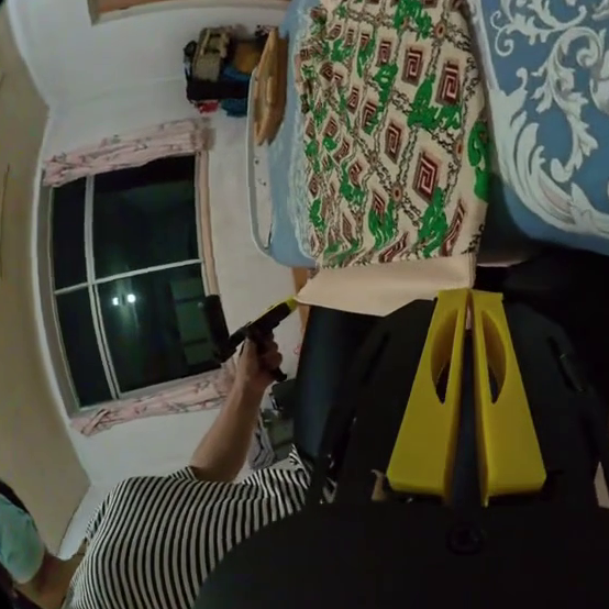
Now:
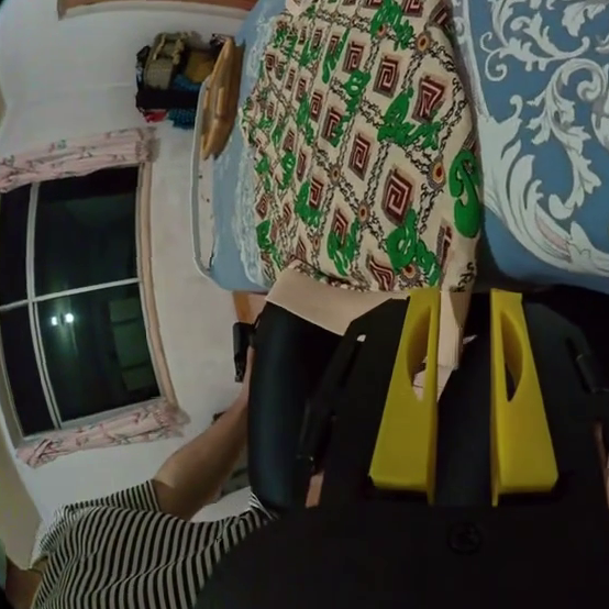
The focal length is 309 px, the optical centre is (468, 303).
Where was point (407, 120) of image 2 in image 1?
[431, 104]
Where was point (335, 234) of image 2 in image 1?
[375, 213]
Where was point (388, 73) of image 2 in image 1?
[413, 62]
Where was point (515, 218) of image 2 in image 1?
[521, 183]
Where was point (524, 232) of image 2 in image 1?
[530, 196]
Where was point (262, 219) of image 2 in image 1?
[313, 198]
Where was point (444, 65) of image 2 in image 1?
[460, 46]
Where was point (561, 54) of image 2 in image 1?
[560, 25]
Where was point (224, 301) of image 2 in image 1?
[284, 276]
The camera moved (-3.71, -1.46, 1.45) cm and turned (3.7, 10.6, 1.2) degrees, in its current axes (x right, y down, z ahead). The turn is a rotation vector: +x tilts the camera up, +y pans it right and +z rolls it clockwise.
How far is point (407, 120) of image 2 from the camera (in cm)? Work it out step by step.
Same point in image 1: (431, 104)
Lens distortion: too large to triangulate
Depth ≈ 28.2 cm
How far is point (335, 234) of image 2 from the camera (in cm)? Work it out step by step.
Same point in image 1: (375, 213)
Lens distortion: too large to triangulate
Depth ≈ 38.6 cm
